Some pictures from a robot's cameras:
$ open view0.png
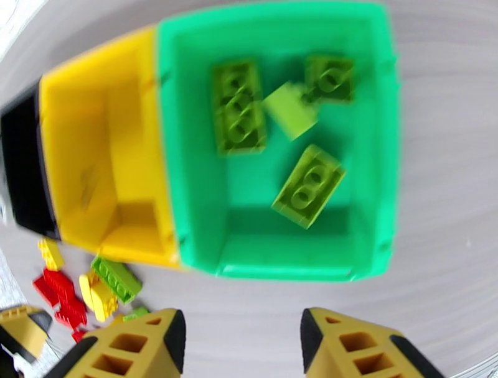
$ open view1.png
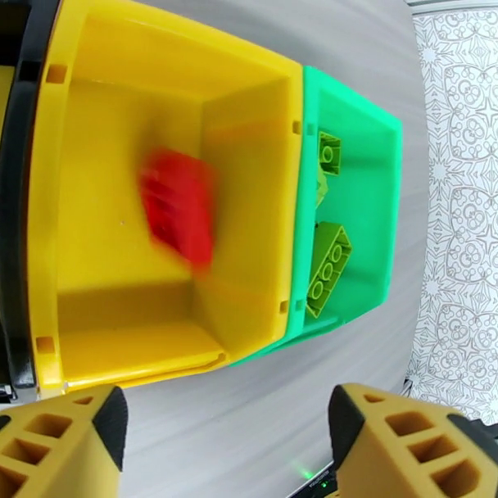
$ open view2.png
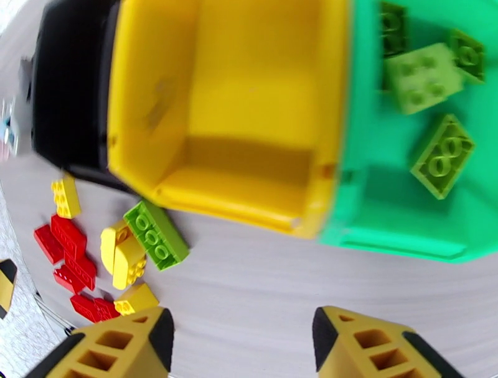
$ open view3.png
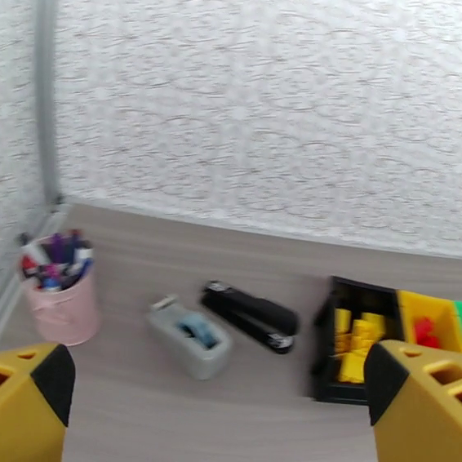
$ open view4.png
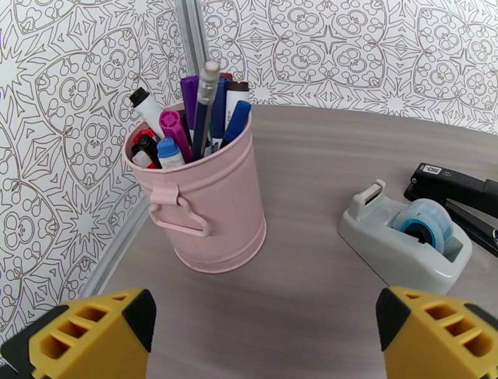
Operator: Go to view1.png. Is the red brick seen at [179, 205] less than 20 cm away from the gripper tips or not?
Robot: yes
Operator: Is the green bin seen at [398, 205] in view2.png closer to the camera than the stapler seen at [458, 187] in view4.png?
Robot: yes
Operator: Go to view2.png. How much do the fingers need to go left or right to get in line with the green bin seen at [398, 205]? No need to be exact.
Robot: right 11 cm
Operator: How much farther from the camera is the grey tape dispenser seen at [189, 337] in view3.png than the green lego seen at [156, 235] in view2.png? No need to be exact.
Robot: 18 cm
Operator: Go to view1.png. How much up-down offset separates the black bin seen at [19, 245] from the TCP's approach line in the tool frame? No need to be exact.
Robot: up 4 cm
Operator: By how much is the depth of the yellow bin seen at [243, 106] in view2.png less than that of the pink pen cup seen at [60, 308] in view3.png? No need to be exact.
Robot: 17 cm
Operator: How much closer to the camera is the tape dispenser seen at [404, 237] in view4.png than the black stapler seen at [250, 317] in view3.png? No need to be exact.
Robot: 28 cm
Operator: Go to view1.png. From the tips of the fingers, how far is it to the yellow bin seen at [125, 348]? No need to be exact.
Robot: 10 cm
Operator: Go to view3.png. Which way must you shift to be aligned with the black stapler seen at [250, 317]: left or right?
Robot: right
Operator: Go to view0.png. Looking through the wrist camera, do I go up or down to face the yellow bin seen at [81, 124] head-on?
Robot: up
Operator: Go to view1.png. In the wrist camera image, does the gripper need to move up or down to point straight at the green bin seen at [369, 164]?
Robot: up
